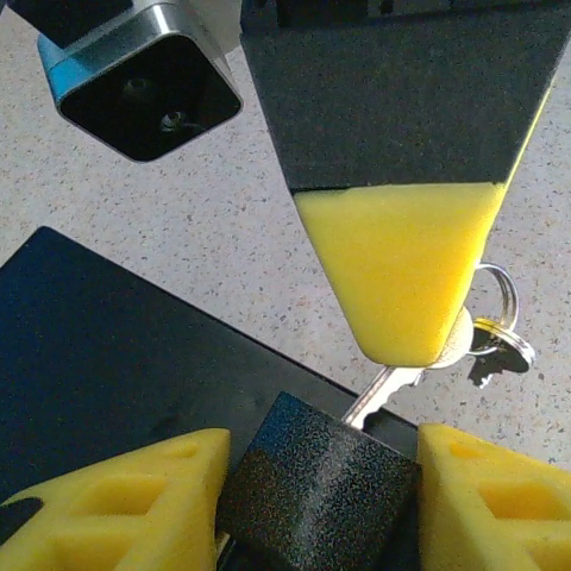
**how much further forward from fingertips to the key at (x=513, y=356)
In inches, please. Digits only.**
0.6

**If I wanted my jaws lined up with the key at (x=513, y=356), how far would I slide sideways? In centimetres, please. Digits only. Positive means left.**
-4.1

